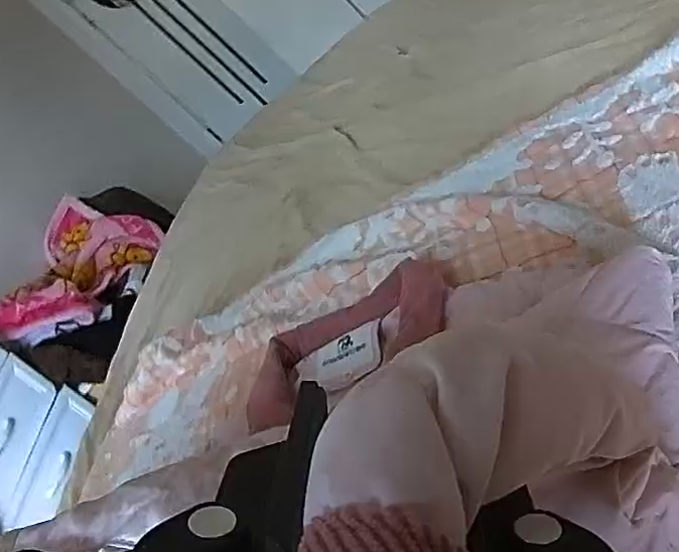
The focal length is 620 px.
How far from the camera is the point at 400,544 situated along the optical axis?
7.1 centimetres

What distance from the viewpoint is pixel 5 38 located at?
269.0cm

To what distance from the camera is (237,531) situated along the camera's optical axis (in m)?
0.078

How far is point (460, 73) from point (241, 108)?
2.676m

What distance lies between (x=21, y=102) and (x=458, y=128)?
2596mm

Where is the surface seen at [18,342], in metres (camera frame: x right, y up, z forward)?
(-1.029, -0.221, 1.783)

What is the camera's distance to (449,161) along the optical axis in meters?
0.717

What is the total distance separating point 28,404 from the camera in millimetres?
1644

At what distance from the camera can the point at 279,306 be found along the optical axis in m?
0.755

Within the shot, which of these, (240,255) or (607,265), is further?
(240,255)

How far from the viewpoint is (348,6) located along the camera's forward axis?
7.926 ft

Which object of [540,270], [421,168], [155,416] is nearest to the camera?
[540,270]

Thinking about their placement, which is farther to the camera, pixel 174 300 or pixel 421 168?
pixel 174 300

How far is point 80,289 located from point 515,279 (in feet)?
6.652

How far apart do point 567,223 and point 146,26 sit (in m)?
3.151

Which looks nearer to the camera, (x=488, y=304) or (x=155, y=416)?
(x=488, y=304)

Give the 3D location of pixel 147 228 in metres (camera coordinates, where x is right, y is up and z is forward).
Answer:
(-0.754, 0.183, 2.338)

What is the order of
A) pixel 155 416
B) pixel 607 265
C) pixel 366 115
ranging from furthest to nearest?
1. pixel 366 115
2. pixel 155 416
3. pixel 607 265

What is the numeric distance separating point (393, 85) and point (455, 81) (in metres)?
0.207

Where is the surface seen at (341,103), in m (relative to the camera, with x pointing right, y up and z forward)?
(0.001, 0.344, 1.198)

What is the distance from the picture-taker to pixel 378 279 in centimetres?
64.2

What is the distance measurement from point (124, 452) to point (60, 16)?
10.000 ft

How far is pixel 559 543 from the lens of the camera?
74 mm
